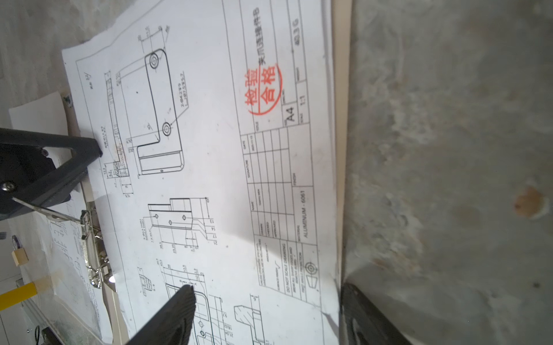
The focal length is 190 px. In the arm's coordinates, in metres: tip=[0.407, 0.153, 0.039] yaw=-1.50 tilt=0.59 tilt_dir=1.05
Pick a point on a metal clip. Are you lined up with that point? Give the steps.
Metal clip: at (93, 248)
Spot straight below the gripper: (282, 271)
Error right in the picture ≈ -0.225 m
Error up in the picture ≈ -0.034 m, ignoring height (the point only appears above the landing spot because of the viewpoint)
Picture right, in the arm's axes = (cos(yaw), sin(yaw)) = (cos(-1.50), sin(-1.50)) = (0.071, -0.997)
Picture up, in the arm's axes = (-sin(yaw), cos(yaw)) = (0.997, 0.071)
Move = error right * picture right + error up * picture up = -0.225 * (0.071, -0.997) + (-0.034) * (0.997, 0.071) = (-0.050, 0.222) m
Target = tip + move = (0.407, 0.153) + (-0.050, 0.222) = (0.357, 0.375) m
Length of the move = sqrt((-0.050)^2 + 0.222^2) = 0.228 m
Lined up (within 0.02 m)? 0.228 >= 0.02, so no
